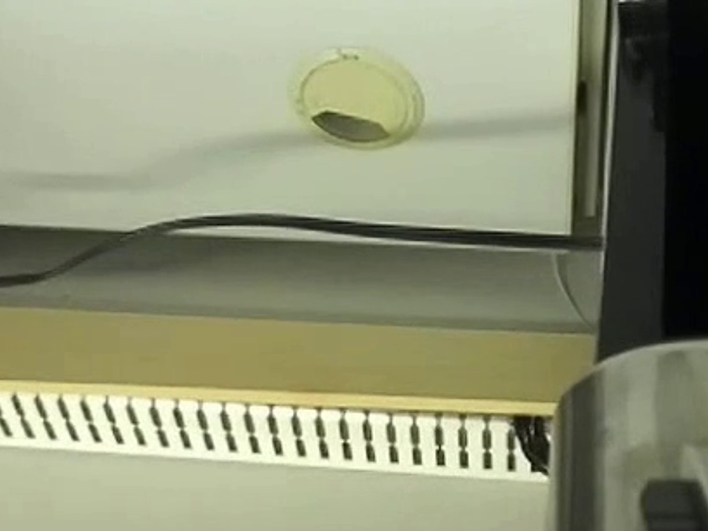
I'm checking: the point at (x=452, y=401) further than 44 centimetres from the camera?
yep
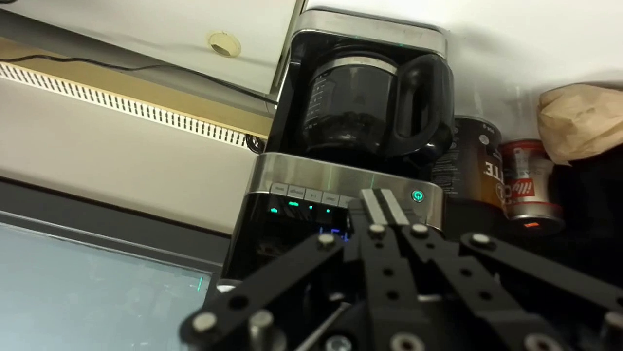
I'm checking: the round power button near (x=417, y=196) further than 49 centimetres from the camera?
nope
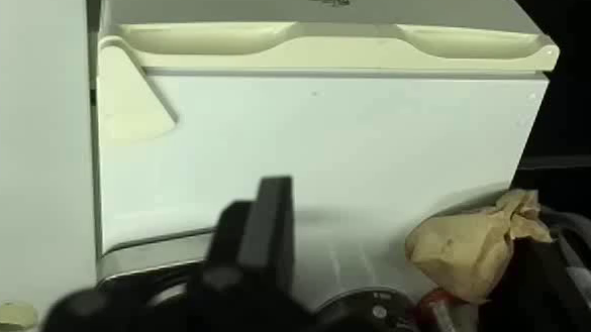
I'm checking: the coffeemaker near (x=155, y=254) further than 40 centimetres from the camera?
yep
